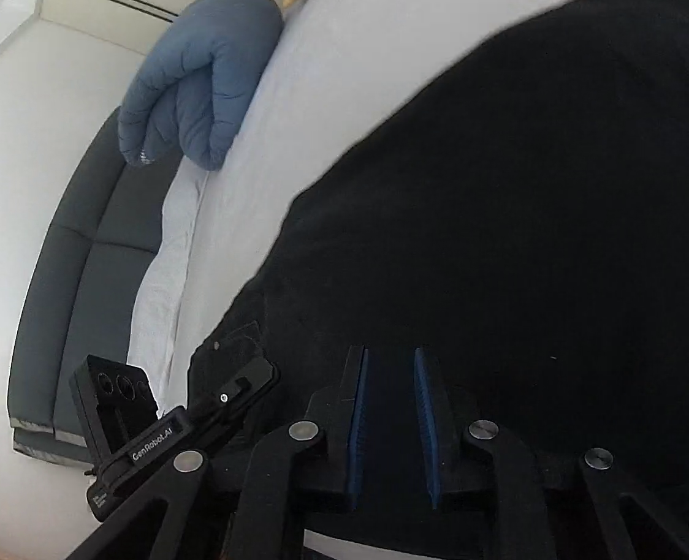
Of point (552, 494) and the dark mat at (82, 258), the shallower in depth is point (552, 494).
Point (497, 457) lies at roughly 0.065 meters from the camera.
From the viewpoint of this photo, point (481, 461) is 0.069 meters away.
